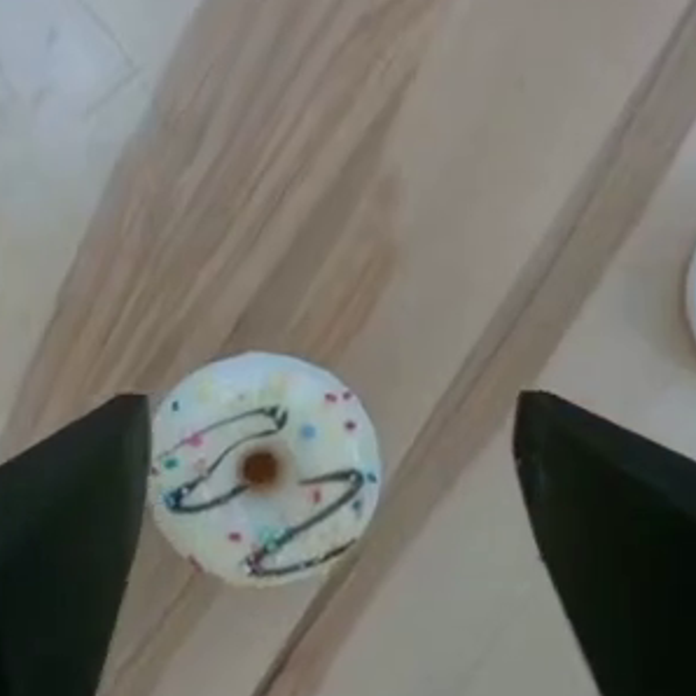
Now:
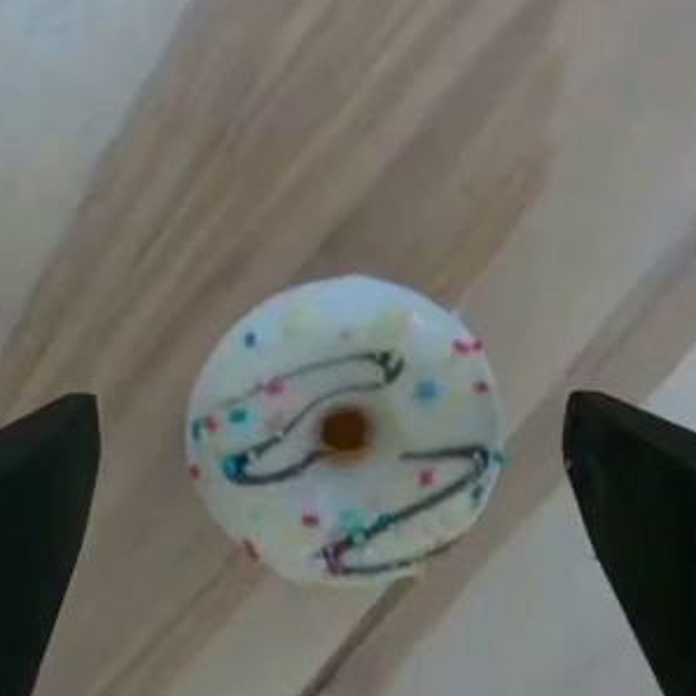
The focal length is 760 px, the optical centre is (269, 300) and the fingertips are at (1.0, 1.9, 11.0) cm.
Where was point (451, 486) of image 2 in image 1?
[337, 502]
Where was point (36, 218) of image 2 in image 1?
[19, 330]
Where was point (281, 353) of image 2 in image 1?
[197, 415]
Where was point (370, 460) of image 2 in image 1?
[280, 488]
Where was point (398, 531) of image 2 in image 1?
[301, 539]
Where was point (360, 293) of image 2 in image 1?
[253, 364]
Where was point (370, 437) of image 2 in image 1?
[279, 471]
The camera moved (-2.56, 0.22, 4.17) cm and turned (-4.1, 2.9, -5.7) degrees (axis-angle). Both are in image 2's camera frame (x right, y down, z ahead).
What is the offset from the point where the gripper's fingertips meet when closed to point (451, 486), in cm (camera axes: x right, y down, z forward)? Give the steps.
Match in image 1: (337, 502)
Lens distortion: small
Without the rotation = (337, 502) rotated by (4.1, -2.9, 5.7) degrees = (280, 448)
Shift in x = 280 - 451 = -171 px
Pixels from centre = 280 - 269 = 11 px
Depth = (focal length * move right - pixels from centre * move ahead) / shift = (760 * (-2.56) - 11 * 4.17) / (-171) = (-1945.6 - 45.87) / (-171) = -1991.47 / (-171) = 11.6 cm
Right of the camera = (x - centre x) * depth / focal length = (451 - 269) * 11.6 / 760 = 2.8 cm
Down from the camera = (y - centre y) * depth / focal length = (486 - 300) * 11.6 / 760 = 2.8 cm
Offset = (right, down, depth) - fingertips = (2.8, 2.8, 11.6) - (1.0, 1.9, 11.0) = (1.8, 0.9, 0.6) cm
Would the fingertips close on that exact spot? maybe
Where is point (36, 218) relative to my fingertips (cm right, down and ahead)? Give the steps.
Match in image 1: (19, 330)
Lens distortion: small
Without the rotation = (19, 330) rotated by (4.1, -2.9, 5.7) degrees = (-24, 248)
Shift in x = -24 - 36 = -60 px
Pixels from centre = -24 - 269 = -293 px
Depth = (focal length * move right - pixels from centre * move ahead) / shift = (760 * (-2.56) - (-293) * 4.17) / (-60) = (-1945.6 - (-1221.81)) / (-60) = -723.79 / (-60) = 12.1 cm
Right of the camera = (x - centre x) * depth / focal length = (36 - 269) * 12.1 / 760 = -3.7 cm
Down from the camera = (y - centre y) * depth / focal length = (218 - 300) * 12.1 / 760 = -1.3 cm
Offset = (right, down, depth) - fingertips = (-3.7, -1.3, 12.1) - (1.0, 1.9, 11.0) = (-4.7, -3.2, 1.1) cm
Would the fingertips close on that exact spot? no
